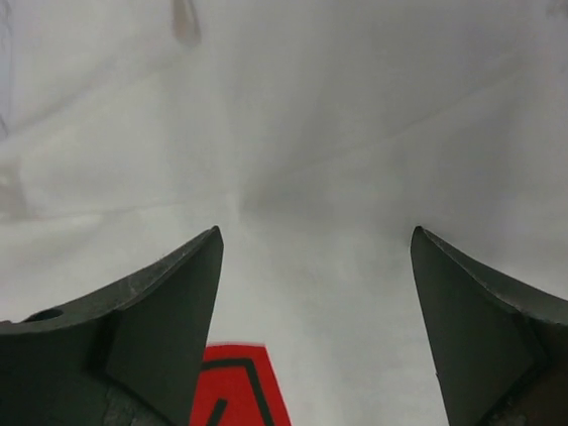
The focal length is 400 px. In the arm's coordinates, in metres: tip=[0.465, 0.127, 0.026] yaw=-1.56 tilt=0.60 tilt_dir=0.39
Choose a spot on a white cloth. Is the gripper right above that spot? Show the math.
White cloth: pixel (364, 95)
Spot straight below the gripper: (323, 226)
Gap right in the picture ≈ 0.016 m
Gap up in the picture ≈ 0.053 m
Picture right, in the arm's axes = (cos(yaw), sin(yaw)) = (cos(-1.56), sin(-1.56)) = (0.011, -1.000)
Picture up, in the arm's axes = (-sin(yaw), cos(yaw)) = (1.000, 0.011)
Move = gap right × picture right + gap up × picture up = 0.016 × (0.011, -1.000) + 0.053 × (1.000, 0.011) = (0.053, -0.015) m
New position = tip + move = (0.465, 0.127) + (0.053, -0.015) = (0.518, 0.112) m
Distance to move = √(0.053² + (-0.015)²) = 0.055 m
Lined up (within 0.02 m)? 0.055 ≥ 0.02, so no
